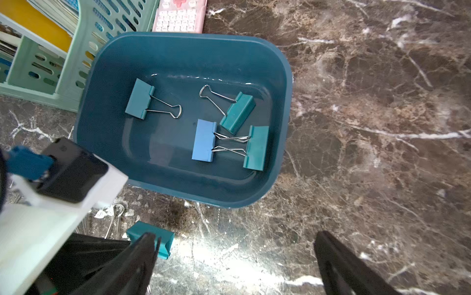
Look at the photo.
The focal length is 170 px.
Between the organizer at <51, 63> and the blue clip at <203, 140>, the one farther from the gripper's fingertips is the organizer.
Since the lone clip at <139, 98> won't move, the box at <285, 89> must go to the left in the image to meet it.
In image coordinates, the end clip at <256, 148> lies on the following side of the gripper: right.
With the box at <285, 89> as reference, camera depth of the lone clip at <139, 98>: farther.
